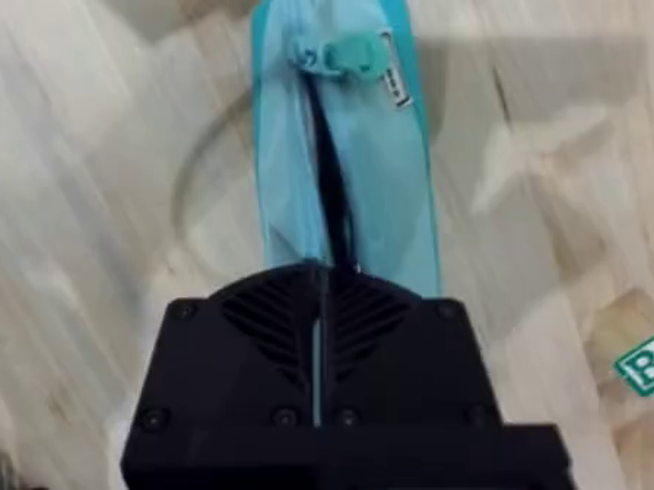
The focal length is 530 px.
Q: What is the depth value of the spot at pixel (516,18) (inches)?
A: About 10.3 in.
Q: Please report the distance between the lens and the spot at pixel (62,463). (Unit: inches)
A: 15.1 in or so.
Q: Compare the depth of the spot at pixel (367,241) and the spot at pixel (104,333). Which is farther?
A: That would be the spot at pixel (104,333).
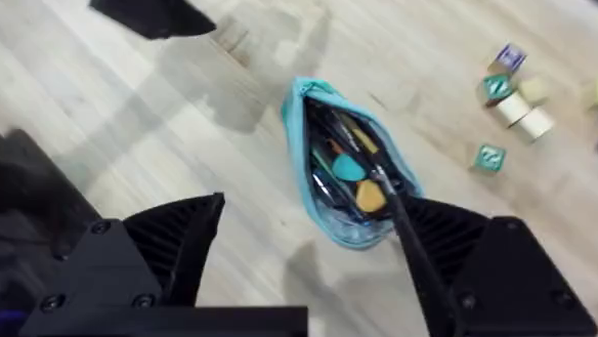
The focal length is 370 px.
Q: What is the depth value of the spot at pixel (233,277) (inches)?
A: About 19.1 in.
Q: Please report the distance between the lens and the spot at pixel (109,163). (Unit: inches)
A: 21.0 in or so.
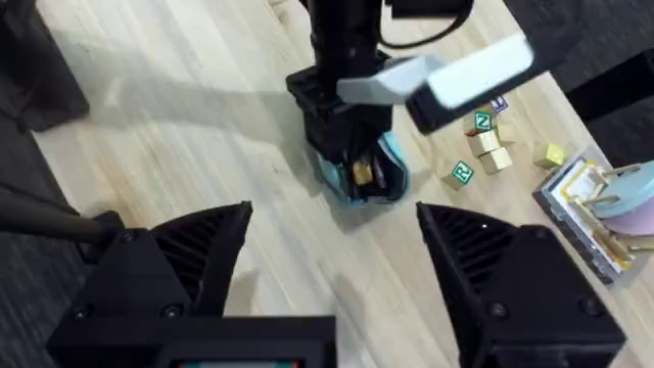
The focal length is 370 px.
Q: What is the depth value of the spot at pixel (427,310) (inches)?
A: About 20.7 in.
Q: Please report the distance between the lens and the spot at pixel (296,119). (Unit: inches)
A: 21.4 in or so.
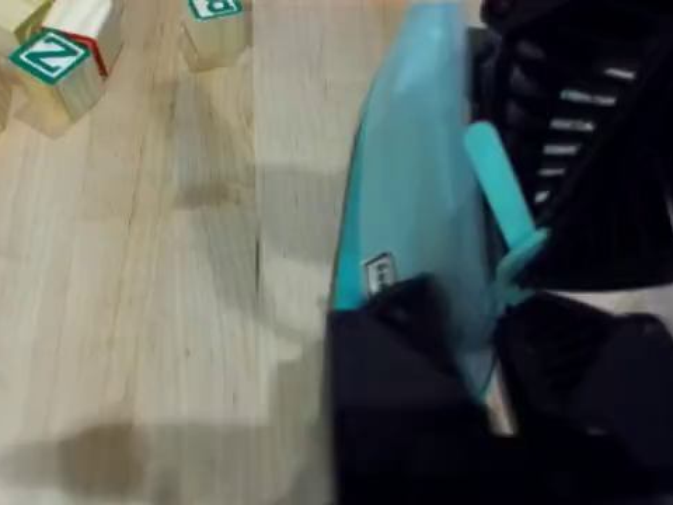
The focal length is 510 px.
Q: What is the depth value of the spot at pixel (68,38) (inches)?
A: About 10.9 in.
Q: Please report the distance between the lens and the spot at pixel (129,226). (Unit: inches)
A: 10.6 in or so.
